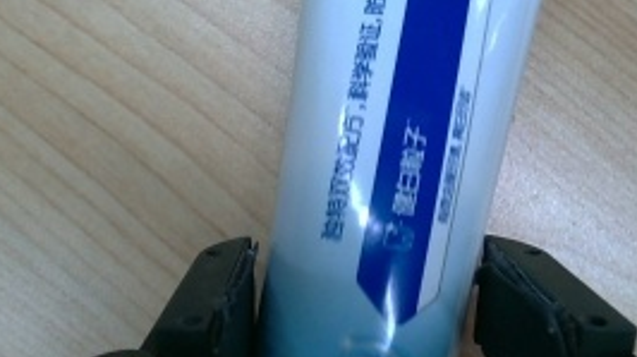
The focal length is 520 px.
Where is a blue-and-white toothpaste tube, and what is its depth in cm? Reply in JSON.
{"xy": [417, 25], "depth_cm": 8.9}
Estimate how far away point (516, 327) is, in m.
0.079
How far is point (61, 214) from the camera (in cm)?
12.4
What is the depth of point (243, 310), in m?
0.081
